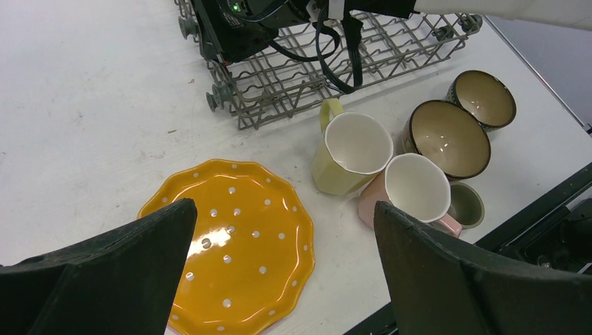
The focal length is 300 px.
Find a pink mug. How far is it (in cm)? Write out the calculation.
Pixel: (412, 185)
Edge pixels: (366, 188), (450, 196)
Apparent span = √((450 − 366)² + (196 − 188)²) = 84 px
Real span ≈ 9.5 cm
Depth = focal length × real span / apparent span = 300 × 9.5 / 84 = 33.9 cm
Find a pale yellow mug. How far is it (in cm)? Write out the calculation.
Pixel: (354, 151)
Edge pixels: (348, 193), (359, 113)
Apparent span = √((359 − 348)² + (193 − 113)²) = 81 px
Real span ≈ 10.0 cm
Depth = focal length × real span / apparent span = 300 × 10.0 / 81 = 37.0 cm
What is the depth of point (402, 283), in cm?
10.9
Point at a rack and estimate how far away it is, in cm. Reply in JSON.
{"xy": [268, 87], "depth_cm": 49.1}
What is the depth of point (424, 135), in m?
0.489
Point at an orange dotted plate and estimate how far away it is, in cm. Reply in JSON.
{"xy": [249, 264], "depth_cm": 33.7}
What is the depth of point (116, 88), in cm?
44.2
